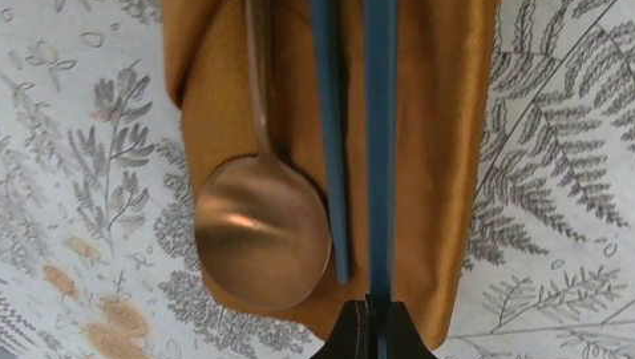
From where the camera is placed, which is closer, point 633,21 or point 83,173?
point 633,21

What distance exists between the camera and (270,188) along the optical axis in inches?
7.06

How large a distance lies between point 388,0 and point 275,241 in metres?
0.097

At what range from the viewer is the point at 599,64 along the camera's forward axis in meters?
0.129

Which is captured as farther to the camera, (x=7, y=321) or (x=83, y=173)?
(x=7, y=321)

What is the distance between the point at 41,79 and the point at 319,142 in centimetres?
11.3

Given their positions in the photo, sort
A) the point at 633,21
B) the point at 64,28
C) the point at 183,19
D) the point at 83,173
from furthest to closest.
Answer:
the point at 83,173 > the point at 64,28 > the point at 183,19 > the point at 633,21

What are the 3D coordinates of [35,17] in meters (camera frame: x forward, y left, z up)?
(0.203, 0.091, 0.052)

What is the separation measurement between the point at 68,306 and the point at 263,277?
19.3 cm

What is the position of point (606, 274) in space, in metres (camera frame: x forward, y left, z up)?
(0.162, -0.088, -0.028)

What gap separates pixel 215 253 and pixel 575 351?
0.421 feet

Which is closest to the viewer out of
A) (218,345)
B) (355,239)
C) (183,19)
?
(183,19)

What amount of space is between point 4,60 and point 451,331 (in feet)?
0.623

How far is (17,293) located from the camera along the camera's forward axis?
348mm

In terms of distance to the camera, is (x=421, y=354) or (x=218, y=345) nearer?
(x=421, y=354)

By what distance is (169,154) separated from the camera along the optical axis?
0.216 m

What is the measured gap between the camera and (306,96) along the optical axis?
162 mm

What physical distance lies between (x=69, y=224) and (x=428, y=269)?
0.182 m

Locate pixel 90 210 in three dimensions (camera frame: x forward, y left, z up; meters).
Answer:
(0.260, 0.097, -0.014)

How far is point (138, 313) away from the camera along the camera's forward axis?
0.302m

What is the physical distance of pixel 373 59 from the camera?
0.359ft

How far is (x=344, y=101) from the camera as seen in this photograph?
15.3cm

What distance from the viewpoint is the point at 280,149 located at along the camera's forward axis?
177 millimetres
